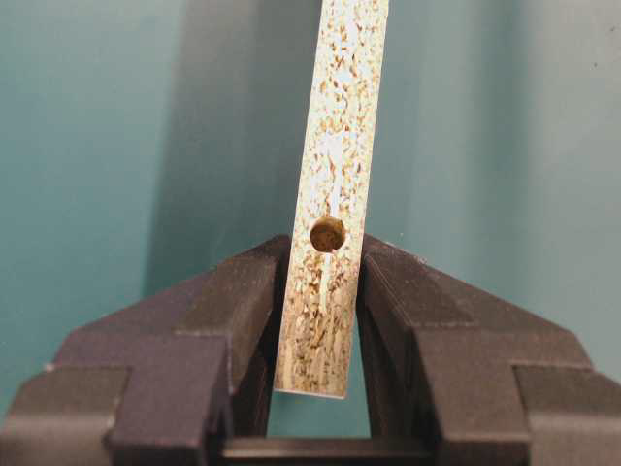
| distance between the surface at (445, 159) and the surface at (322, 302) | 6.6 cm |
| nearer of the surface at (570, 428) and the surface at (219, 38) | the surface at (570, 428) |
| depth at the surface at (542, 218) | 17.7 cm |
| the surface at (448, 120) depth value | 17.7 cm |
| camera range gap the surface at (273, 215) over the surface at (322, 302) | 3.4 cm |
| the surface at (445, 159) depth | 17.6 cm |
